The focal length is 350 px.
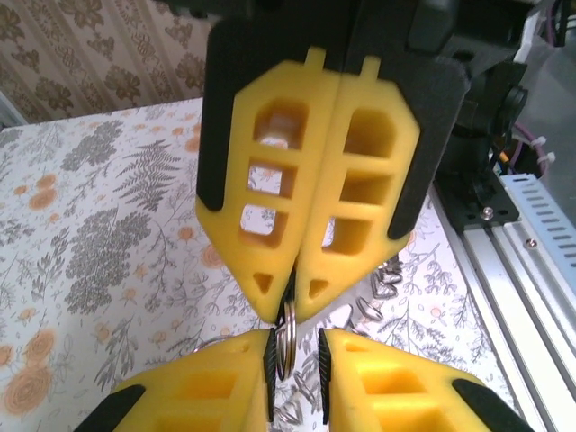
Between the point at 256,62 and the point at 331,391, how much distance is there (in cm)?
6.7

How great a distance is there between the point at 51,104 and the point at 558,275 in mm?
863

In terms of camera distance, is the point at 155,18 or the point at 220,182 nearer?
the point at 220,182

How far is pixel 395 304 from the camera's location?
337 mm

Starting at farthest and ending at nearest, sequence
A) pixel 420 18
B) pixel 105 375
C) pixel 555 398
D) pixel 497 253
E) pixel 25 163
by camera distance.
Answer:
pixel 25 163 > pixel 497 253 > pixel 105 375 > pixel 555 398 > pixel 420 18

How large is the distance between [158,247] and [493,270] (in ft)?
1.21

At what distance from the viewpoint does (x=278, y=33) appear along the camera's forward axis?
66 mm

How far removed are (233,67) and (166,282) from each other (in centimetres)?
36.1

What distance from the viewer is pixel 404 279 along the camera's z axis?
353 millimetres

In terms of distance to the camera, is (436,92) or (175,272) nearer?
(436,92)

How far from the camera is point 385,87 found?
0.07m

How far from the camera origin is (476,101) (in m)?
0.33

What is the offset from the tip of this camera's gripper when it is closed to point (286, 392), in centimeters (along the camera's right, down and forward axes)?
(-0.6, 11.8, 20.7)

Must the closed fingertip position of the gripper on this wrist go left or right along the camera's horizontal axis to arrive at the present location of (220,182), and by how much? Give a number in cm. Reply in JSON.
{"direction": "left", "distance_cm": 1.7}

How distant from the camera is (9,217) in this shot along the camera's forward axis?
1.621 ft

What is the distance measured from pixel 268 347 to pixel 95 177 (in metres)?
0.54

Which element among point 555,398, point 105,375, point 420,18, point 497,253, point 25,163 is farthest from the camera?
point 25,163

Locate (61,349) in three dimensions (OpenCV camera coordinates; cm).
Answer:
(-23.4, 13.5, 35.3)

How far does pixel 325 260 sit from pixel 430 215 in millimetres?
350

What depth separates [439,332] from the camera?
315 mm

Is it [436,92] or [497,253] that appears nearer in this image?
[436,92]

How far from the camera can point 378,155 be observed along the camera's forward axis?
0.259 ft

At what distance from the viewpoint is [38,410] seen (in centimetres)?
31.8

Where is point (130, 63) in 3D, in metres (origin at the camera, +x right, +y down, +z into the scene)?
(-0.294, -0.279, 0.634)

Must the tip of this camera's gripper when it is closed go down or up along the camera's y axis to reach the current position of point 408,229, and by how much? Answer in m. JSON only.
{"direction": "up", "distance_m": 0.031}

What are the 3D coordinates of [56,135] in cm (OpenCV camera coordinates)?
(-41.8, -14.4, 61.8)

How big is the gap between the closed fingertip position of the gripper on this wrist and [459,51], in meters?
0.09
